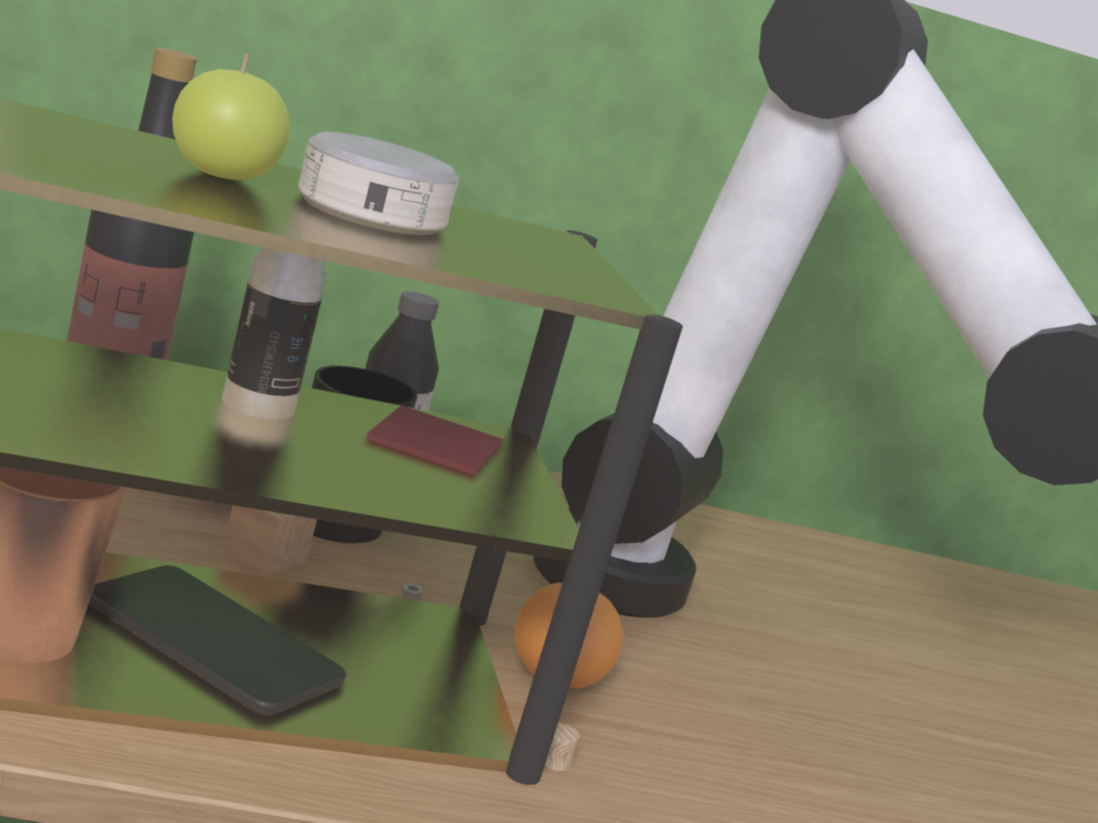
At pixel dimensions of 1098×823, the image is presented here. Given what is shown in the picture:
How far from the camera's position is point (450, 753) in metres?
0.828

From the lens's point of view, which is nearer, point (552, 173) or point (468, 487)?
point (468, 487)

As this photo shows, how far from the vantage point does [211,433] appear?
812 mm

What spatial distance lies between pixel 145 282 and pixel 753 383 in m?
0.647

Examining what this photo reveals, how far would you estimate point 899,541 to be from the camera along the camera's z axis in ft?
5.090

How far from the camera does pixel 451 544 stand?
3.696 feet

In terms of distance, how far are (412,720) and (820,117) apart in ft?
1.546

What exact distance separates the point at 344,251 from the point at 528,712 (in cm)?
28.5

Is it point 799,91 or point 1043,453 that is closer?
point 1043,453

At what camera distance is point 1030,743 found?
107.4cm

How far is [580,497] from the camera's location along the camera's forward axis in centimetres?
108.5

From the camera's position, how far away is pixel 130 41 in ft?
4.258

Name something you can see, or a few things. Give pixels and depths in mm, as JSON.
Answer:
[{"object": "cup", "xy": [49, 559], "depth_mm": 770}, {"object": "nut", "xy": [412, 592], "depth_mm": 1012}]

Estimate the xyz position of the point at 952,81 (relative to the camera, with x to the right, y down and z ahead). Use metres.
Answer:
(0.386, -0.315, 1.395)

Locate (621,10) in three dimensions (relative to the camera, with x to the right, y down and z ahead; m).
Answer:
(0.067, -0.368, 1.338)

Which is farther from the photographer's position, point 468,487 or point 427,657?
point 427,657

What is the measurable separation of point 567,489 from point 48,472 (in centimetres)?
45.1

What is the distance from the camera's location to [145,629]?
0.849m
